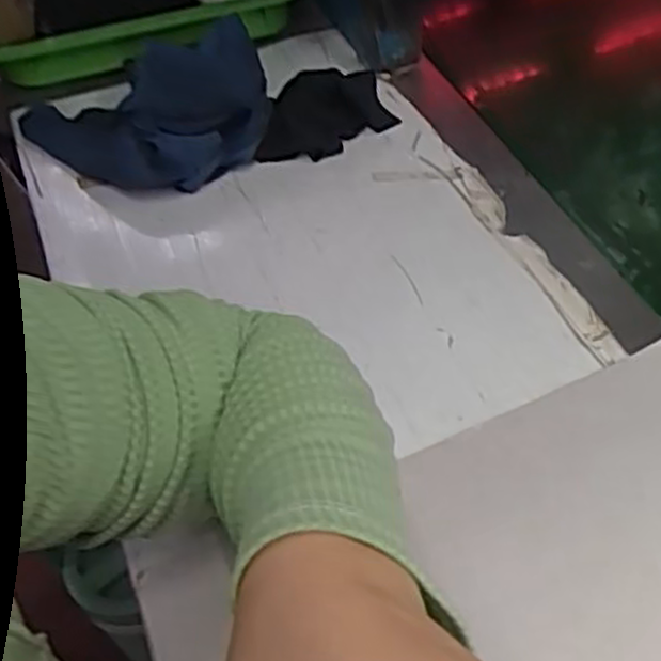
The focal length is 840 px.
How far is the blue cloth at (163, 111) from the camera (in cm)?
57.2
